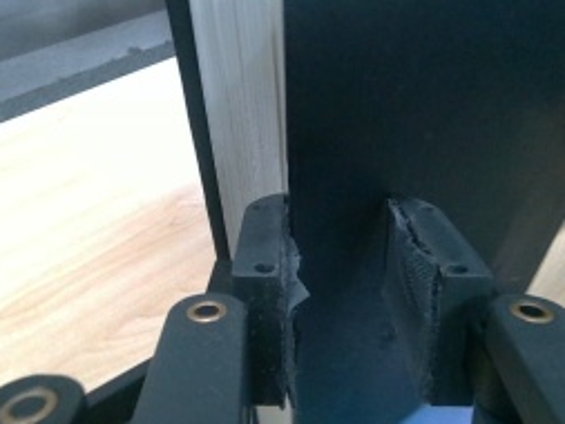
Measured from the camera, the spot at <10, 164> is 38.5 cm away.
The camera's distance to the spot at <425, 342> comes out to 7.6 cm.
The range from the camera to the spot at <90, 193> is 36.8 cm.
